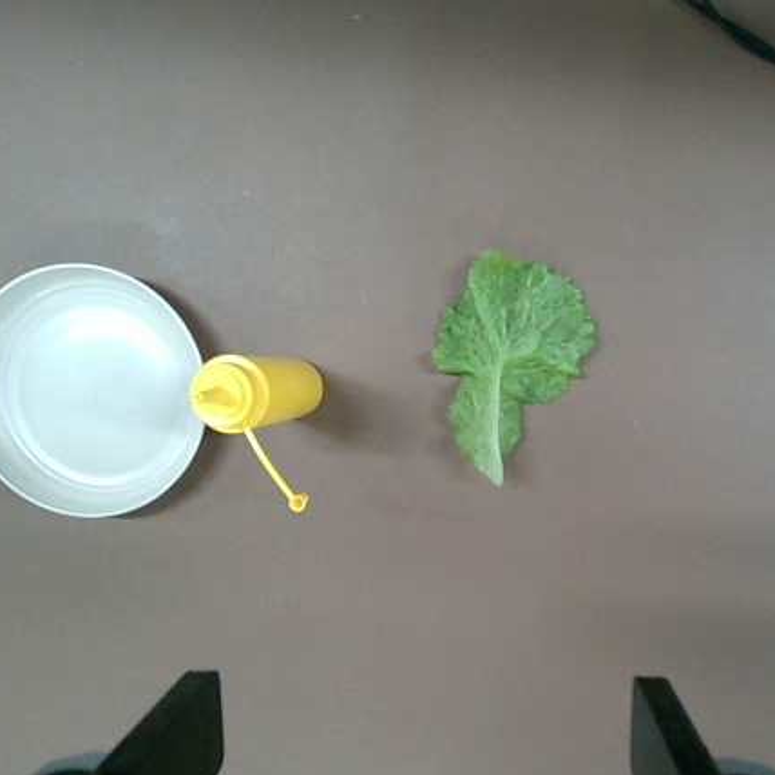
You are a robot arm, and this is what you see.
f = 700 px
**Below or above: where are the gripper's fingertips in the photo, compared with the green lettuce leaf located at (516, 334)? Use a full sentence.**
The gripper's fingertips appear below the green lettuce leaf located at (516, 334) in the photo.

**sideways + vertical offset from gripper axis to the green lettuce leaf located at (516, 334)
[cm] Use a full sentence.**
To center the green lettuce leaf located at (516, 334) on the tool axis, the gripper moves 4.3 cm right and 9.4 cm up.

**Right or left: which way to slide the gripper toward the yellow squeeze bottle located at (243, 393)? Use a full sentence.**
Measured against the claw, the yellow squeeze bottle located at (243, 393) lies left.

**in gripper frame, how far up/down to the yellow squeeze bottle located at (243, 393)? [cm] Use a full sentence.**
The up/down move of the end effector in its own frame that lines it up with the yellow squeeze bottle located at (243, 393) is 5.6 cm up.

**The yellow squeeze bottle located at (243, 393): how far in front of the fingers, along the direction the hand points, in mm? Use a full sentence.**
Counting only the direction the gripper points, the yellow squeeze bottle located at (243, 393) is ahead of the jaw tips by 259 mm.

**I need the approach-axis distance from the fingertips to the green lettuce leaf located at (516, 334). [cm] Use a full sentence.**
Ignoring sideways offset, the green lettuce leaf located at (516, 334) is ahead of the fingertips along the tool axis by 38.4 cm.

